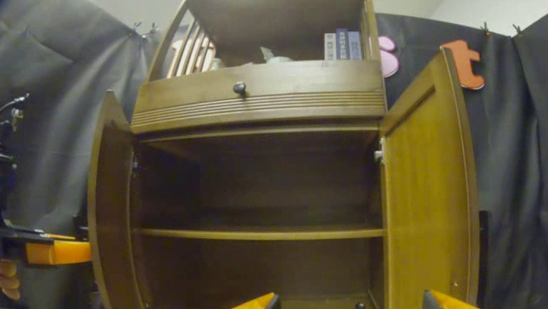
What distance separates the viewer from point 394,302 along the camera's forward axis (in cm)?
38.4

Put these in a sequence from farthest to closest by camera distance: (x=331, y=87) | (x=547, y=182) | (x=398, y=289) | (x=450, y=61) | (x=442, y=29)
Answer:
1. (x=442, y=29)
2. (x=547, y=182)
3. (x=331, y=87)
4. (x=398, y=289)
5. (x=450, y=61)

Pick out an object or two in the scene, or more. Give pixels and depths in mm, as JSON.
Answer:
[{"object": "wooden shoe cabinet", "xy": [257, 101], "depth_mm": 545}, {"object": "bare shelves", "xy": [257, 233], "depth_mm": 513}]

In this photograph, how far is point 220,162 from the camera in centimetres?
86.7

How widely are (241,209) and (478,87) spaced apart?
115.4 centimetres

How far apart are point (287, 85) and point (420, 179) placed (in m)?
0.349

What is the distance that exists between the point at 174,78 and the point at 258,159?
384 mm

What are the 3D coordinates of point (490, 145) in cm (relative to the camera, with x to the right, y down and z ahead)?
(92.5, -7.4, 90.9)

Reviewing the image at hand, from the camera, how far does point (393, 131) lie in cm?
42.4

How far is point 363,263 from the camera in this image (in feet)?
2.496

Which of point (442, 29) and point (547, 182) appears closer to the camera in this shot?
point (547, 182)

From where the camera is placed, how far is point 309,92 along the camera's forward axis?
0.529 meters

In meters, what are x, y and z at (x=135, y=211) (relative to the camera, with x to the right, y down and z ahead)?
(-0.326, 0.131, 0.556)

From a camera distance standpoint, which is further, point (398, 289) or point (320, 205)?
point (320, 205)

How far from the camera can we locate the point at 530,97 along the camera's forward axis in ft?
3.007

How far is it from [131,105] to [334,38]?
0.832 meters

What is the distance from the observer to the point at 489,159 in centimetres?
89.7

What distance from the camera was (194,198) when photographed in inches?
32.78
